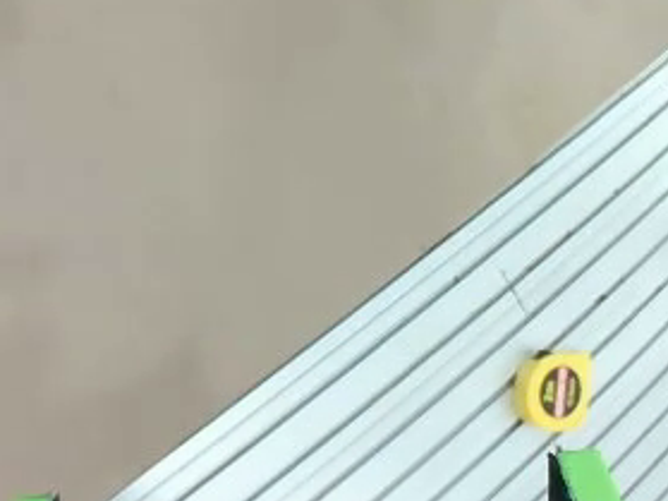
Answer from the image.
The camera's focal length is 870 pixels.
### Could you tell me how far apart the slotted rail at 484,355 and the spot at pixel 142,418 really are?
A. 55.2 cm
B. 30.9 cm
B.

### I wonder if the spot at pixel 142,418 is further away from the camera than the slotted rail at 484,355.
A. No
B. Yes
A.

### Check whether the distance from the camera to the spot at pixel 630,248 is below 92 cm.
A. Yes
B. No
A.

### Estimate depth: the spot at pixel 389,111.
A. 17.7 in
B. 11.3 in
A.

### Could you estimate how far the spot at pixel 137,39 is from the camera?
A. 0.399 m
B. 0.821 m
A.

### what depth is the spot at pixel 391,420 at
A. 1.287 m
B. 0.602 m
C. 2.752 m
B.

